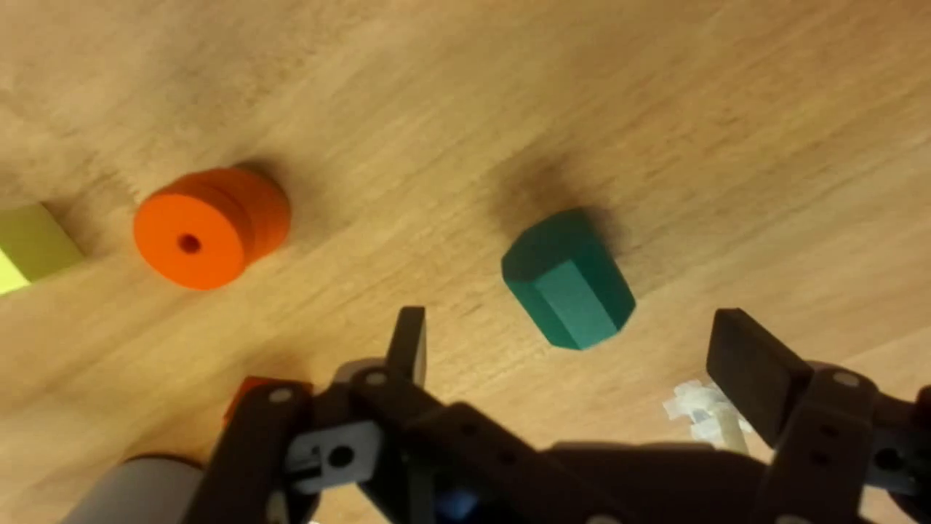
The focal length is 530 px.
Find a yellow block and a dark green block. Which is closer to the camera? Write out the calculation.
Yellow block: at (40, 252), depth ≈ 20.9 cm
Dark green block: at (564, 279), depth ≈ 18.5 cm
Depths: 18.5 < 20.9
Answer: dark green block
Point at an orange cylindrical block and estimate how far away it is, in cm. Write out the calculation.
Pixel: (212, 224)
Opposite edges: (151, 265), (274, 182)
Size in the image = √((274 − 151)² + (265 − 182)²) = 148 px
Physical size ≈ 5.1 cm
Distance = focal length × physical size ÷ size in the image = 530 × 5.1 ÷ 148 = 18.3 cm
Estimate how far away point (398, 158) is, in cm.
20.3
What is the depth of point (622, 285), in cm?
19.7
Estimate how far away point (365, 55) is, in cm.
18.6
